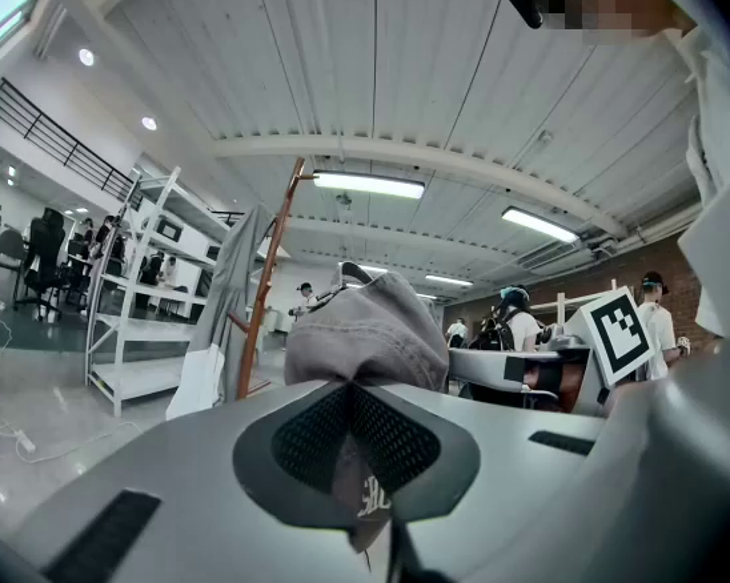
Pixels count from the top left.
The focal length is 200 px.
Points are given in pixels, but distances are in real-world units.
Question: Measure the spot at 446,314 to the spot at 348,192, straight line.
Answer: 19.3 ft

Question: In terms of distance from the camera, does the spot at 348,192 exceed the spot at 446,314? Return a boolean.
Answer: False

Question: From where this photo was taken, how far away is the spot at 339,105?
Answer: 4.5 ft

